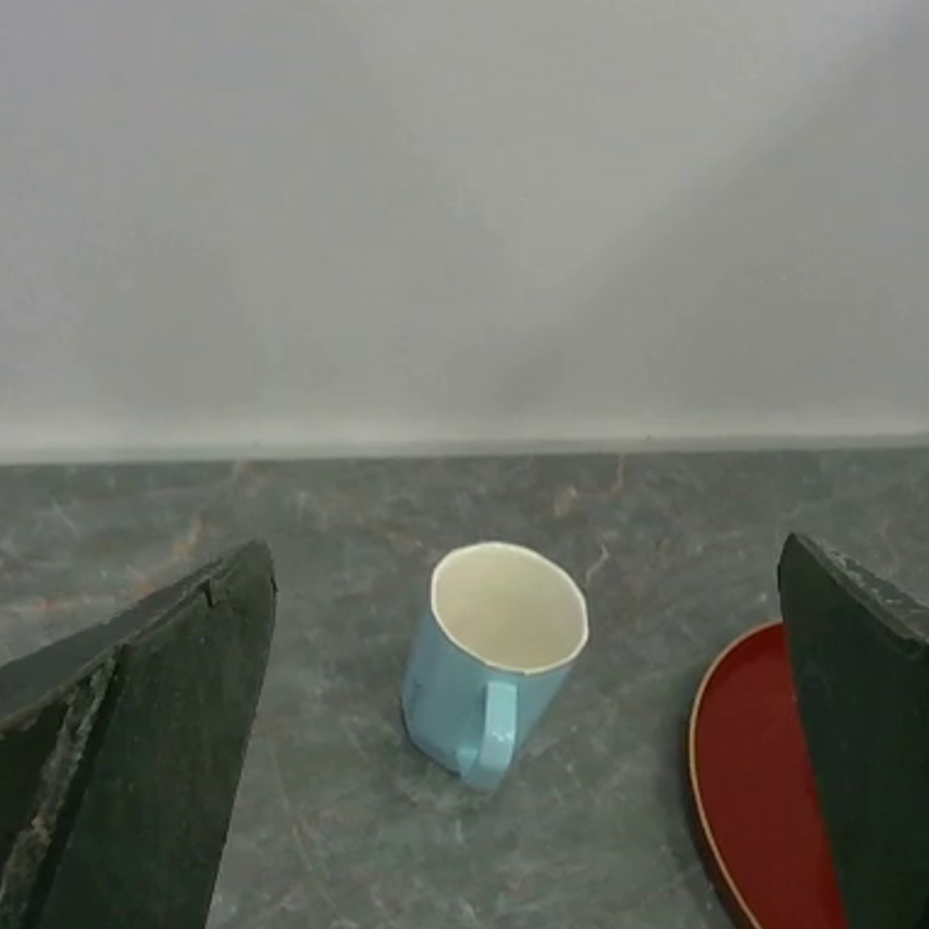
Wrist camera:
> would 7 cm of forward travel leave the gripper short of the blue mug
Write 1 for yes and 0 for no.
1
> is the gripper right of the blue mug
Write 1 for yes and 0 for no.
1
